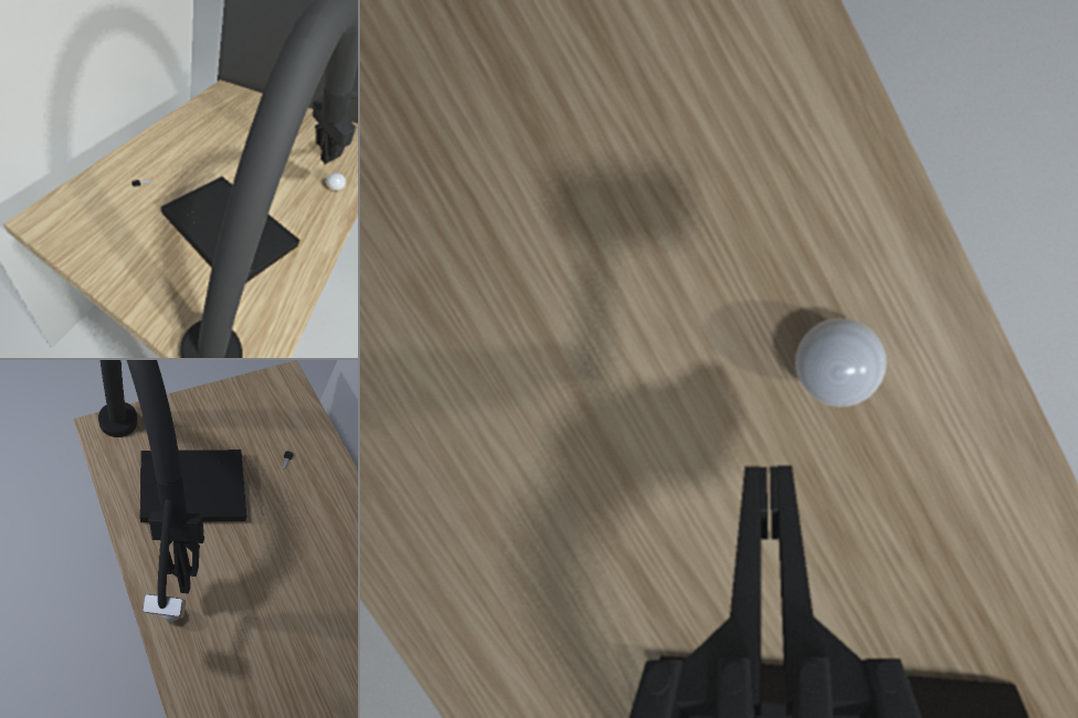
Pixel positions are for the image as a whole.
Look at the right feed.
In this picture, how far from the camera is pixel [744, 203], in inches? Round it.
Around 7 in
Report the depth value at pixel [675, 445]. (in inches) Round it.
Around 9 in
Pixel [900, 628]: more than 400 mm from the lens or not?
No
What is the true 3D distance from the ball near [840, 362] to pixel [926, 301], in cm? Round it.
Around 6 cm
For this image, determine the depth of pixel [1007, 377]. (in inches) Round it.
Around 6 in
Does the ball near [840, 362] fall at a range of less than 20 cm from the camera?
Yes
